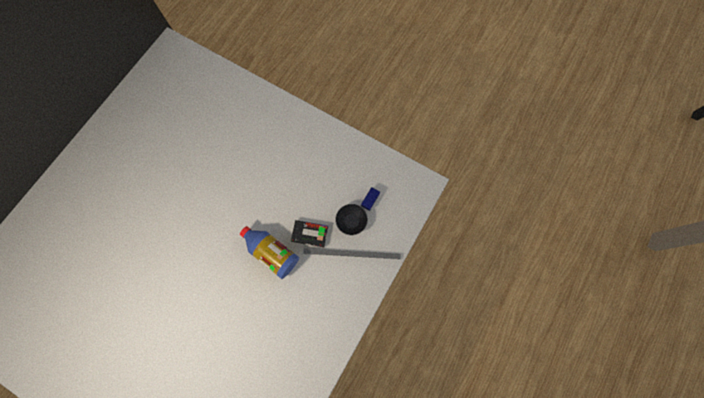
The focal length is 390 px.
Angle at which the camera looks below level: 75 deg
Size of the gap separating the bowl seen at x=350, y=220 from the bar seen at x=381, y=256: 42 millimeters
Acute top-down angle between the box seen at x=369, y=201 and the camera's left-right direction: 60 deg
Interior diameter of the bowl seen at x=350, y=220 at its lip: 81 millimeters
